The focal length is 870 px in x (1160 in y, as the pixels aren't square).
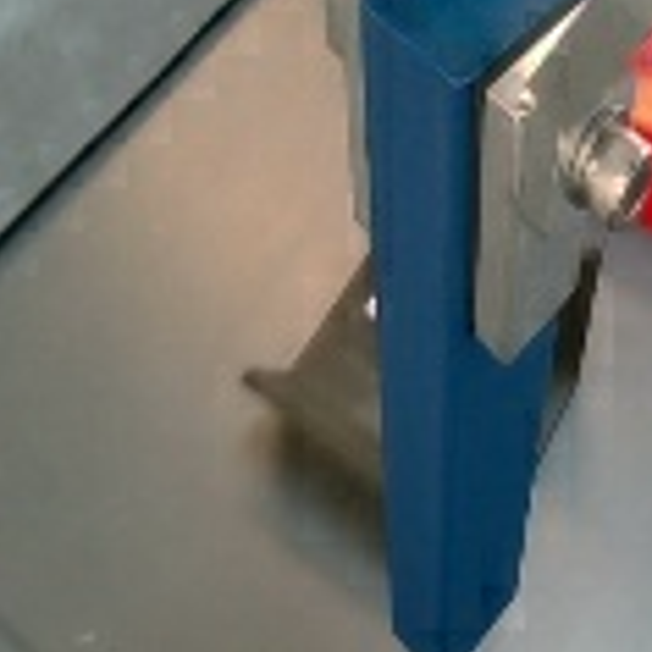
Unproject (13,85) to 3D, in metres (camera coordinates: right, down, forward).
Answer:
(-0.169, -0.098, 0.499)

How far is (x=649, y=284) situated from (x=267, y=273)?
0.658 ft

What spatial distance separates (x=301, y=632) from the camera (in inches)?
14.44

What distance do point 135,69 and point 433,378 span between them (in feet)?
1.354

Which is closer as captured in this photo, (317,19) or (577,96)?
(577,96)

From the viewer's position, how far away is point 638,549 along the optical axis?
36.8 cm

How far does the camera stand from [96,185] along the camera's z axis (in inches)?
19.97

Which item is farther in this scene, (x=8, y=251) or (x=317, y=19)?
(x=317, y=19)

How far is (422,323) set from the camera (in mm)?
153

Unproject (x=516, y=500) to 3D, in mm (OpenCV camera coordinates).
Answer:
(45, 31, 200)

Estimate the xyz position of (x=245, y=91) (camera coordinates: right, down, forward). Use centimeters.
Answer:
(-4.6, -10.5, 53.5)

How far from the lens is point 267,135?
516mm

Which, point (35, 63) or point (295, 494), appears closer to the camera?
point (295, 494)

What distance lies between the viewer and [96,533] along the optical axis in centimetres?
40.0

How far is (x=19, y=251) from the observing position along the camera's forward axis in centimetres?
48.8

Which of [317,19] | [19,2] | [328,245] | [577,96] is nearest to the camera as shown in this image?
[577,96]

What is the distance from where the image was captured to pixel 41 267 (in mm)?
481

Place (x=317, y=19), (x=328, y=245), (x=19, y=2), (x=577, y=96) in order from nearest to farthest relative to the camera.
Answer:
(x=577, y=96)
(x=328, y=245)
(x=19, y=2)
(x=317, y=19)

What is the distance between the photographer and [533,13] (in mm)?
120

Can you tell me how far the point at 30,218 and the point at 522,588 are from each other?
12.20 inches

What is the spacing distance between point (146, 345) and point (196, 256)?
0.048 m

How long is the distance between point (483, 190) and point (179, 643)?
283 millimetres
